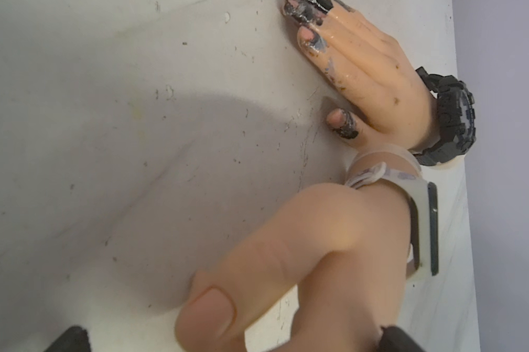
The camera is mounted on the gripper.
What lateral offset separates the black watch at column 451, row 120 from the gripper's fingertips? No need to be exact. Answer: From here, 7 inches to the right.
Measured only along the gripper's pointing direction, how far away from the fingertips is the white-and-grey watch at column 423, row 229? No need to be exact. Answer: That'd be 3 inches.
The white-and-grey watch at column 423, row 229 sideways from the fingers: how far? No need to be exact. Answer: I'd say 3 inches to the right.
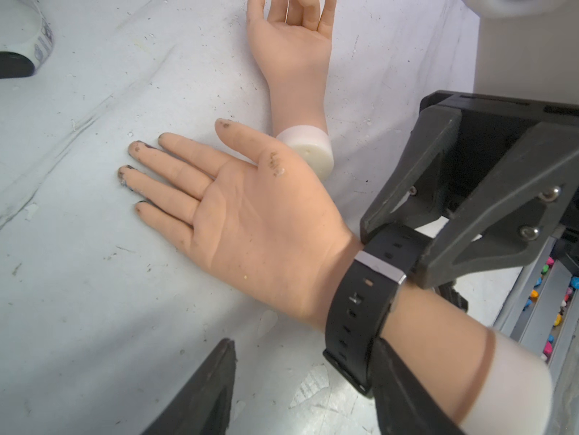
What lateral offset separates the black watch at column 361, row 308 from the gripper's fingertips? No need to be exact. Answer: From here, 1 inch to the right.
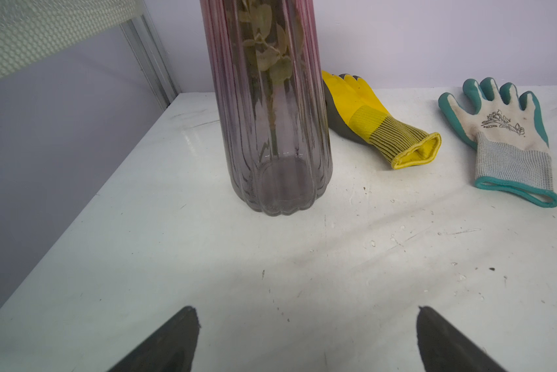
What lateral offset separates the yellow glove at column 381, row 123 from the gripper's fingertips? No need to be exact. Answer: From here, 3 inches to the right.
